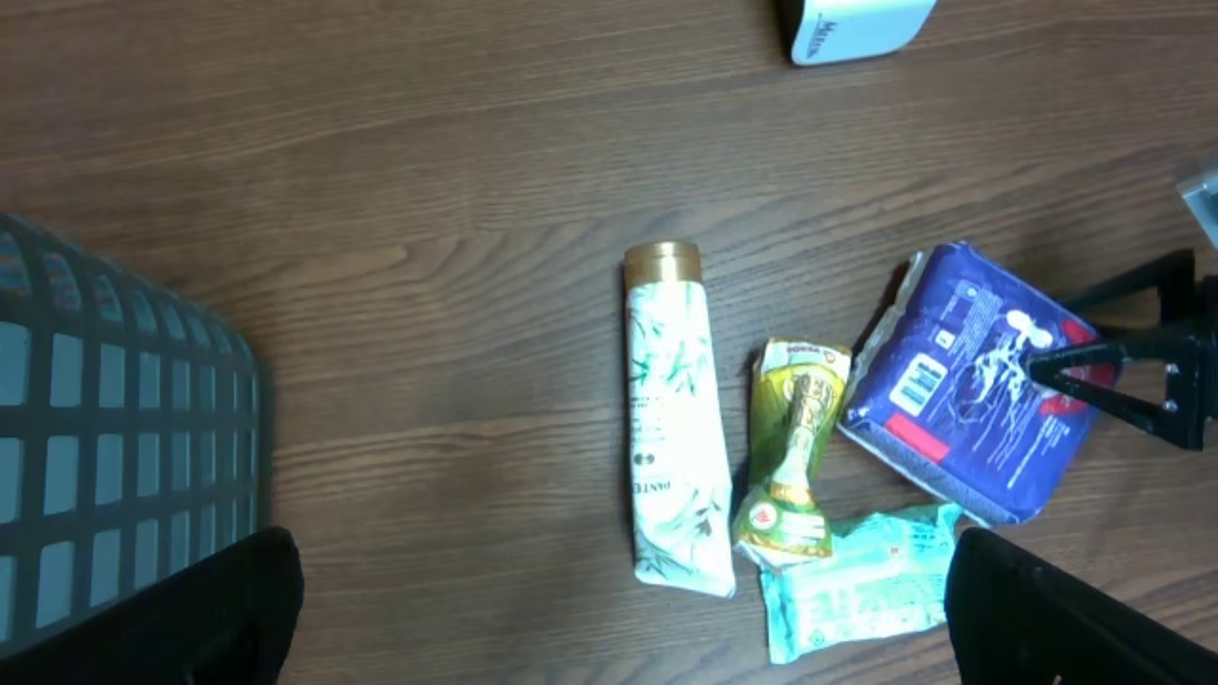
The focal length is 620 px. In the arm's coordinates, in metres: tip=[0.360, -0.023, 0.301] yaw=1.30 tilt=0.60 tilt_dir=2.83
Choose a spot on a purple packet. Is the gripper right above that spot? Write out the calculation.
Purple packet: pixel (971, 383)
Spot straight below the gripper: (594, 464)
Error right in the image ≈ 0.215 m
Error up in the image ≈ 0.050 m
Image right, in the arm's axes = (cos(yaw), sin(yaw)) = (cos(1.30), sin(1.30)) = (0.267, 0.964)
Image up, in the arm's axes = (-sin(yaw), cos(yaw)) = (-0.964, 0.267)
Move = error right · image right + error up · image up = 0.215 · (0.267, 0.964) + 0.050 · (-0.964, 0.267) = (0.009, 0.221) m
New position = tip + move = (0.360, -0.023) + (0.009, 0.221) = (0.369, 0.198) m
Distance to move = √(0.009² + 0.221²) = 0.221 m
Lined up (within 0.02 m)? 0.221 ≥ 0.02, so no
